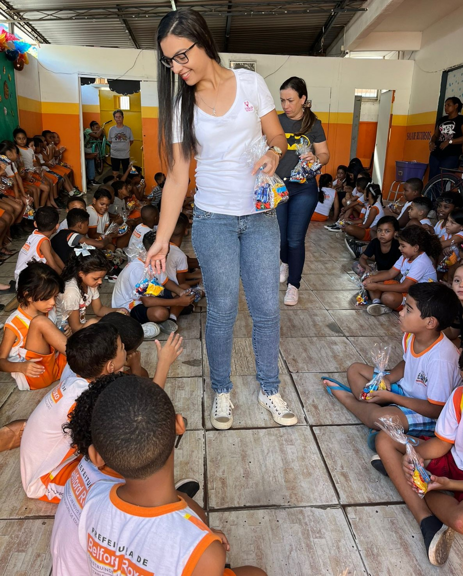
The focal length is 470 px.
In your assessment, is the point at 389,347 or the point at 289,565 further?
the point at 389,347

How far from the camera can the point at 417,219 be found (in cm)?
483

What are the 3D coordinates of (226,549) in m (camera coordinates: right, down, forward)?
(-0.01, 0.67, 1.19)

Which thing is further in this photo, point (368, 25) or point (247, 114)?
point (368, 25)

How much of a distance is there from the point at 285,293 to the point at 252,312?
187 cm

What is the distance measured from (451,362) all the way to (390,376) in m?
0.36

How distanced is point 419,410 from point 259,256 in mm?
955

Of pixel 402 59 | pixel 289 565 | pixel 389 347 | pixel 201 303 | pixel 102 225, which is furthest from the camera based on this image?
pixel 402 59

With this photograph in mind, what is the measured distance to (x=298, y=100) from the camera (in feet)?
11.0

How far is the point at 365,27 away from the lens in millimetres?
8484

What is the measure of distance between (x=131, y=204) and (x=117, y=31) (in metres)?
6.28

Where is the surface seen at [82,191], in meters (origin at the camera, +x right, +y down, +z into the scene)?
(-3.01, -1.94, 9.38)

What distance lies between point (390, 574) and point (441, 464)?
0.44 m

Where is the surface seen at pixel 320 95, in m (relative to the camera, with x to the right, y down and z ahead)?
(1.87, -4.03, 9.80)

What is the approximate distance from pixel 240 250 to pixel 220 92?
0.65 meters

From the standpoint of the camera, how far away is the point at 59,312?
2.79 meters

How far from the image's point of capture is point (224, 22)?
9.64 m

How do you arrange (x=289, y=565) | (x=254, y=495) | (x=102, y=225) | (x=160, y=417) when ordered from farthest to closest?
(x=102, y=225), (x=254, y=495), (x=289, y=565), (x=160, y=417)

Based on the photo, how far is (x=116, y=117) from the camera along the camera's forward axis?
9.65 m

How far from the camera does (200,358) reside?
2898mm

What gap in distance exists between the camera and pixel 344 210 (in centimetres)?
711

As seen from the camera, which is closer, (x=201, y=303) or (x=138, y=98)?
(x=201, y=303)

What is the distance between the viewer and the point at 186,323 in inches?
138
